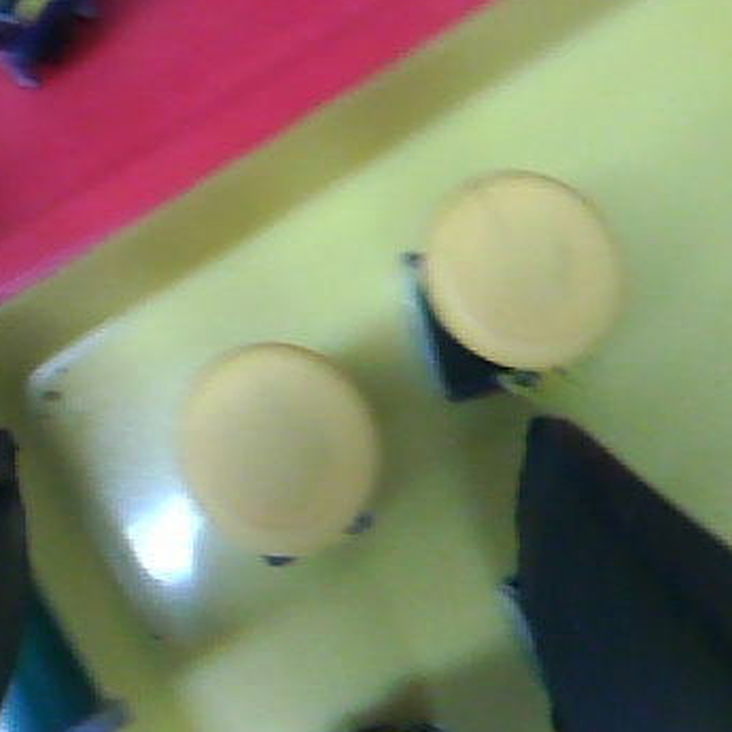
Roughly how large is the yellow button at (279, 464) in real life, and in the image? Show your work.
Real size ~ 3.8 cm
Edges: (279, 344), (279, 554)
Apparent size = 554 - 344 = 210 px
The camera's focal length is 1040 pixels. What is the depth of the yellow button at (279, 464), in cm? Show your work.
Distance = focal length * real size / apparent size = 1040 * 3.8 / 210 = 18.8 cm
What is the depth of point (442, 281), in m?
0.202
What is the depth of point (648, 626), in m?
0.082
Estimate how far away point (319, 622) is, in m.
0.257
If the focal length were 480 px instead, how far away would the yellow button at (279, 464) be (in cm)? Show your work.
Distance = focal length * real size / apparent size = 480 * 3.8 / 210 = 8.7 cm
